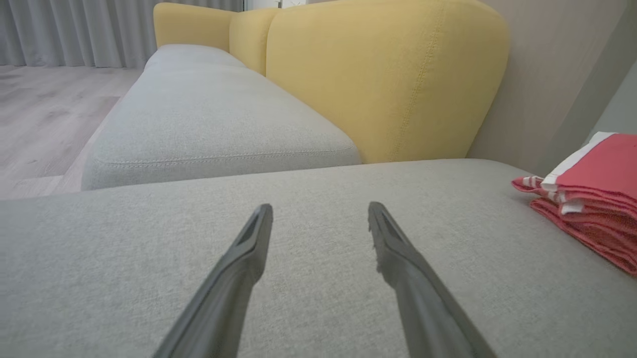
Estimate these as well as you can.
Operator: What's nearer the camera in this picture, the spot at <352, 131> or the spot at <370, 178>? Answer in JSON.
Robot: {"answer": "spot at <370, 178>"}
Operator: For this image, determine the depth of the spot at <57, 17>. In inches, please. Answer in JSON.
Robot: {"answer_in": 89.8}
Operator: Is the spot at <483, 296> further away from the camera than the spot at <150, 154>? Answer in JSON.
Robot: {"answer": false}
